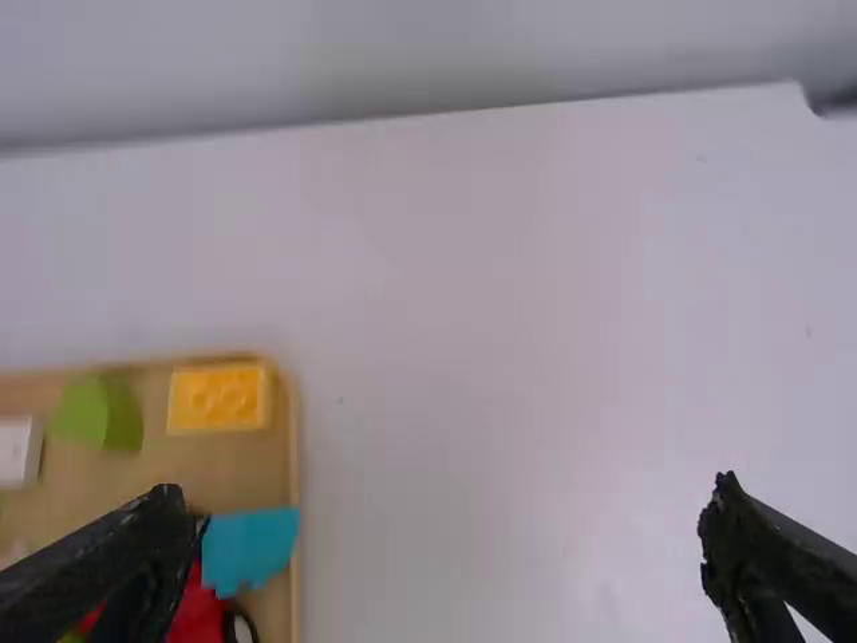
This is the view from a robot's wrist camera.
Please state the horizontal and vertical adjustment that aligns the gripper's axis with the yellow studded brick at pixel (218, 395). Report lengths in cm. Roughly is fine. left: 11 centimetres, down: 8 centimetres
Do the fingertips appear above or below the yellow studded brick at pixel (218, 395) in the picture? below
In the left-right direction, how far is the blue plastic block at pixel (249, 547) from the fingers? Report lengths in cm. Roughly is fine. left: 9 centimetres
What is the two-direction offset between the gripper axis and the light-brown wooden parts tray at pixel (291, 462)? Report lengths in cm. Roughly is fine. left: 8 centimetres, down: 11 centimetres
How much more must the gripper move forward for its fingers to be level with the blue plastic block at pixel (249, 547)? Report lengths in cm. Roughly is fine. ~10 centimetres
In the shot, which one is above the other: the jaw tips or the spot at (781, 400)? the spot at (781, 400)
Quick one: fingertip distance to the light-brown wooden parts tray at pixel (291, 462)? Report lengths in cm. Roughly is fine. ~20 centimetres
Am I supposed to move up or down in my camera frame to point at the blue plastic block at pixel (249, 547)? down
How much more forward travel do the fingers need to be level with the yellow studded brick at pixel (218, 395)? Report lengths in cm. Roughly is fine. ~15 centimetres
